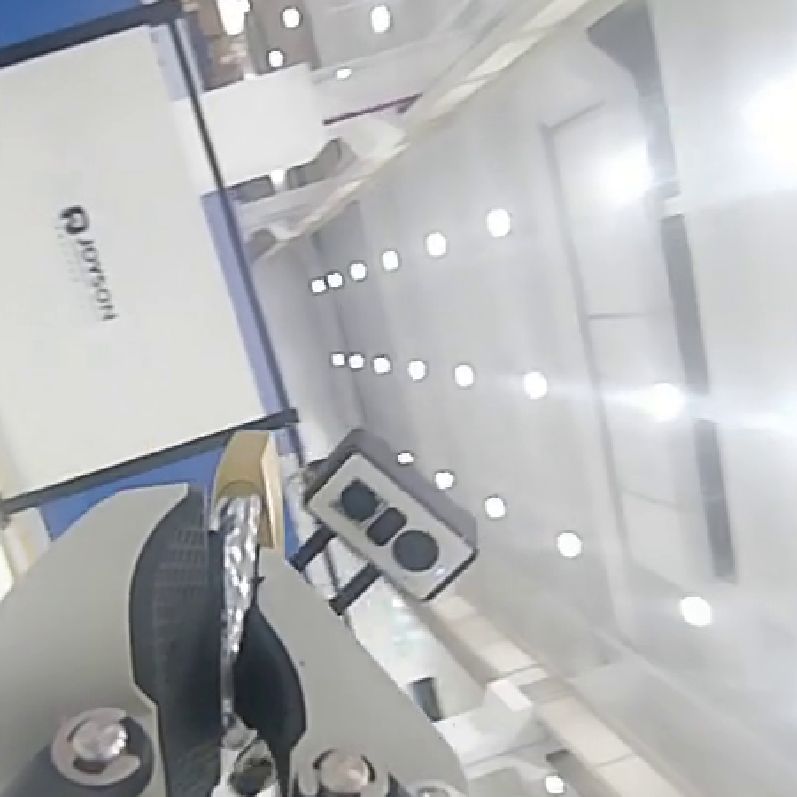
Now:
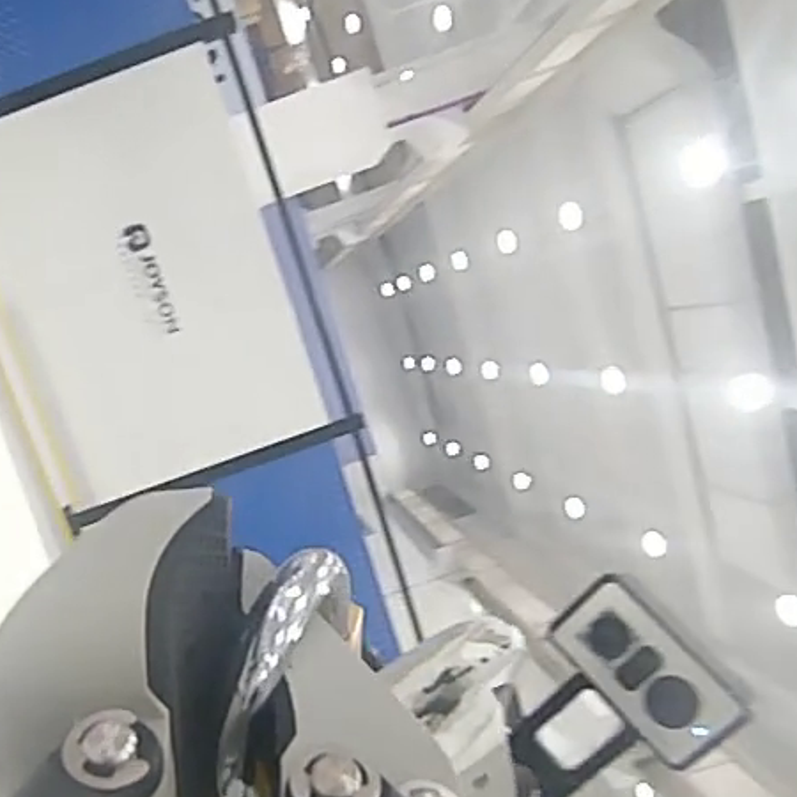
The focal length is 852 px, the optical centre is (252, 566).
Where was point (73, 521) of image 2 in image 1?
[3, 507]
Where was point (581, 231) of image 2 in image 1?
[508, 238]
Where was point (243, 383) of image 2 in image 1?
[178, 372]
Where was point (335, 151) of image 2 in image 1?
[272, 144]
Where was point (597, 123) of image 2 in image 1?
[527, 132]
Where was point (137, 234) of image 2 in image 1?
[75, 217]
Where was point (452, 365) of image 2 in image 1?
[380, 364]
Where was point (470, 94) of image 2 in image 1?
[404, 96]
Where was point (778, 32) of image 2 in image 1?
[701, 54]
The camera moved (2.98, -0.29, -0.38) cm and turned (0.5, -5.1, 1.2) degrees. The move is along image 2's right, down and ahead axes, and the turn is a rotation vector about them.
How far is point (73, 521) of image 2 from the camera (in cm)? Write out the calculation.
Same point in image 1: (3, 507)
Lens distortion: small
Without the rotation = (3, 507) rotated by (-0.5, 5.1, -1.2) degrees = (82, 520)
Parallax in x = 82 - 73 = 9 px, too small to triangulate
Depth ≈ 322.1 cm
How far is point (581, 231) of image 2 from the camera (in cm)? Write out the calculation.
Same point in image 1: (508, 238)
Lens distortion: small
Without the rotation = (508, 238) rotated by (-0.5, 5.1, -1.2) degrees = (585, 230)
Parallax in x = 585 - 581 = 4 px, too small to triangulate
Depth ≈ 684.9 cm
